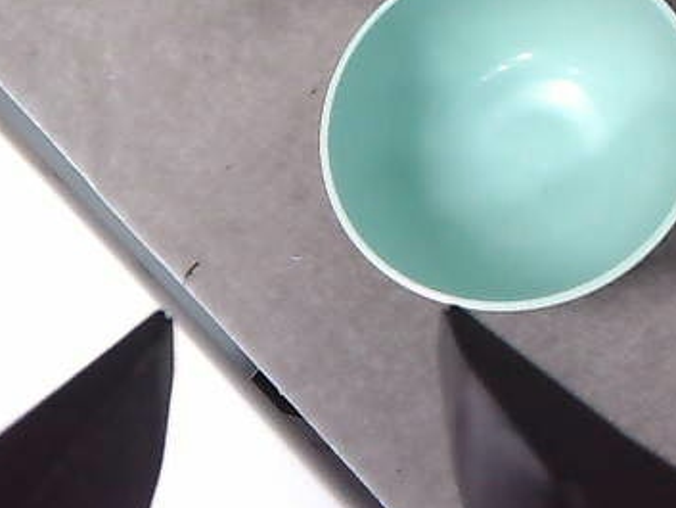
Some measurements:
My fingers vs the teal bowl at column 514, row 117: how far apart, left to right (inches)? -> 3.1 in to the right
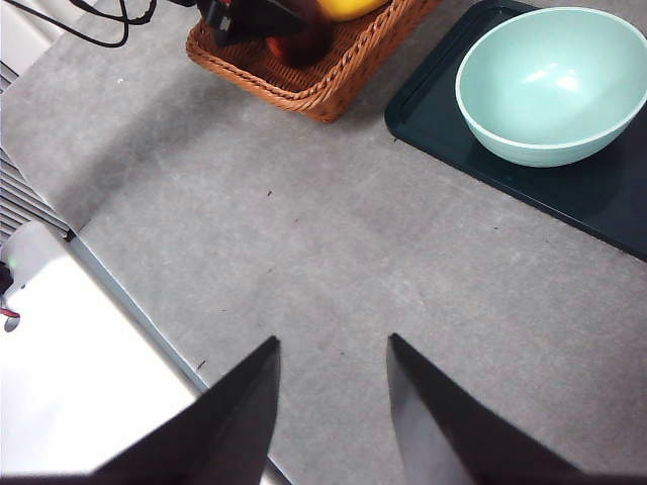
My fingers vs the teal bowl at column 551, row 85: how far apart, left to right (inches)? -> 6.7 in to the right
